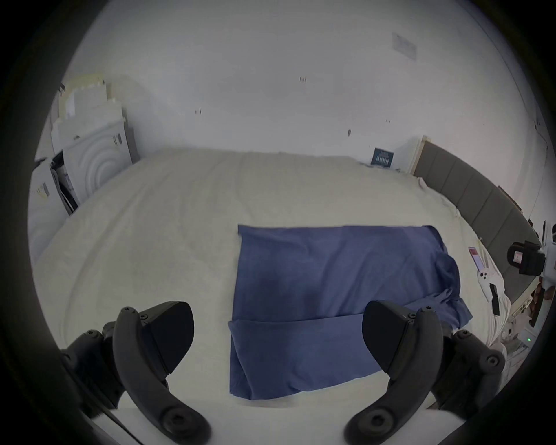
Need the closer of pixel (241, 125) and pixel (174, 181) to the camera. Pixel (174, 181)
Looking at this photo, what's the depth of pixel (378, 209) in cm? 50.7 centimeters
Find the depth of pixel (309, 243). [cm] 36.1 centimeters
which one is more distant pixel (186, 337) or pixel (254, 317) Pixel (254, 317)
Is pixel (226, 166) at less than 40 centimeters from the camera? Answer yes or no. No
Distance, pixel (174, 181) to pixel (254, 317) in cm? 58.3 centimeters
